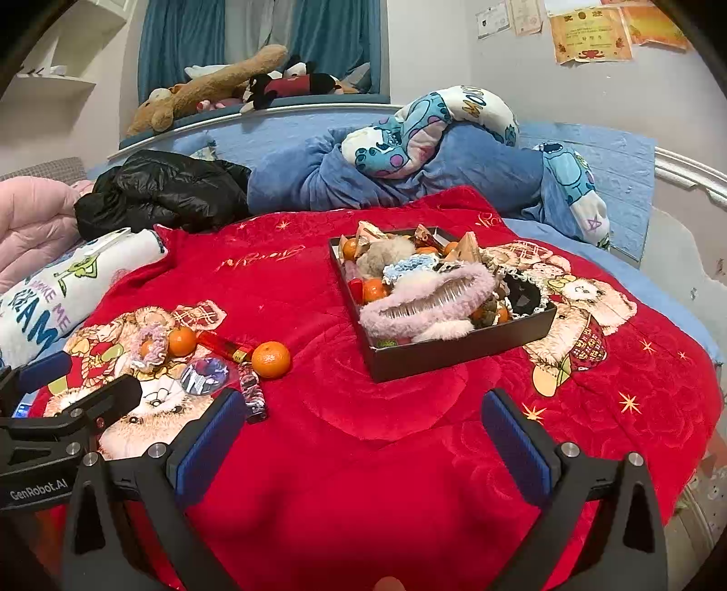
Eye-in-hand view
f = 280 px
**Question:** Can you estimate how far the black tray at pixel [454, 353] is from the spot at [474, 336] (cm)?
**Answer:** 2.4 centimeters

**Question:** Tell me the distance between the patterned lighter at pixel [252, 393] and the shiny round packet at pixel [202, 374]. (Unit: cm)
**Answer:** 7.2 centimeters

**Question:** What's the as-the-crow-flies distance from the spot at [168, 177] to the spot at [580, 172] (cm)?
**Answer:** 122.5 centimeters

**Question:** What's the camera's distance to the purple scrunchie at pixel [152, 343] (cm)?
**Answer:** 25.9 centimeters

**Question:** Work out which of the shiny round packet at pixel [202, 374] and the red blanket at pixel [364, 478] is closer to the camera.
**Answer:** The red blanket

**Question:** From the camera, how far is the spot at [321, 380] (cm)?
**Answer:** 24.6 centimeters

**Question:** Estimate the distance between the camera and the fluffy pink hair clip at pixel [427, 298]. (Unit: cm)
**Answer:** 24.7 centimeters

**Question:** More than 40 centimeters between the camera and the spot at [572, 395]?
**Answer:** No

